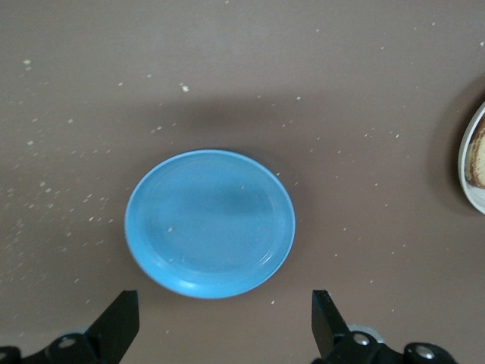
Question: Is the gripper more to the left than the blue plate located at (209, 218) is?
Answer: nope

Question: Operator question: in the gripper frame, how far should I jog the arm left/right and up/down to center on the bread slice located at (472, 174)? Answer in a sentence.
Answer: To line the gripper up with the bread slice located at (472, 174) in its own frame, it should move 28.8 cm right and 5.9 cm up.

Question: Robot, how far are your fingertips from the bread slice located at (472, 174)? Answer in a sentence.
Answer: From the end effector fingertips to the bread slice located at (472, 174) it is 35.4 cm.

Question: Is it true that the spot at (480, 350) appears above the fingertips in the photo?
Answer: Nope.

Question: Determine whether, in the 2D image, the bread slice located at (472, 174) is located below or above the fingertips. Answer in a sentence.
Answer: The bread slice located at (472, 174) appears above the fingertips in the 2D image.

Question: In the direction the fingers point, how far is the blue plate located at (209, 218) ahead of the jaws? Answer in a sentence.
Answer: Projected onto the approach axis, the distance from the fingertips to the blue plate located at (209, 218) comes to 19.5 cm.

